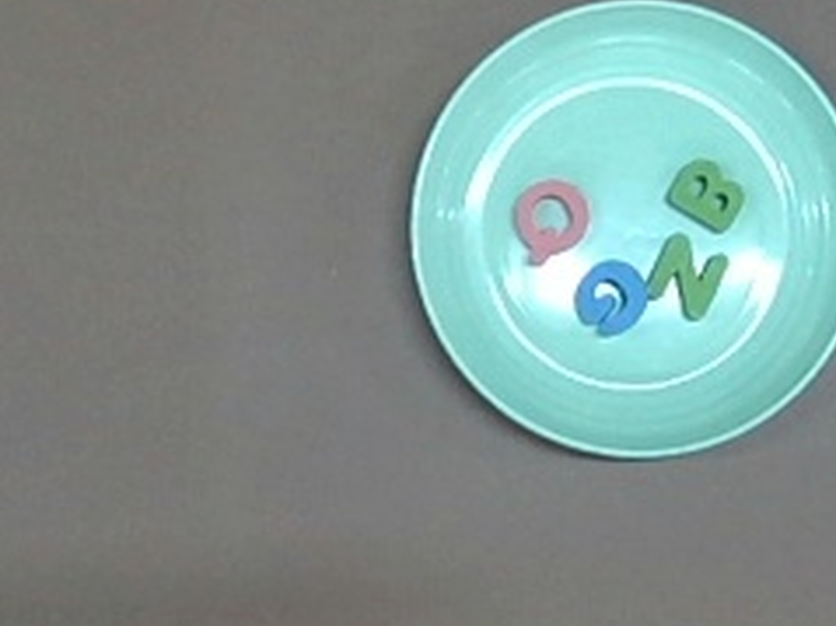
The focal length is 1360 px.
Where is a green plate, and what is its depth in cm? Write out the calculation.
Position in the image: (638, 215)
Edge pixels: (640, 1), (640, 456)
Apparent size = 456 - 1 = 455 px
Physical size ≈ 19.8 cm
Depth = focal length * physical size / apparent size = 1360 * 19.8 / 455 = 59.2 cm
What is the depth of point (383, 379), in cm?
60.6
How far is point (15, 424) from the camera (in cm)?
60.4
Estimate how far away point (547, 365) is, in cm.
59.8
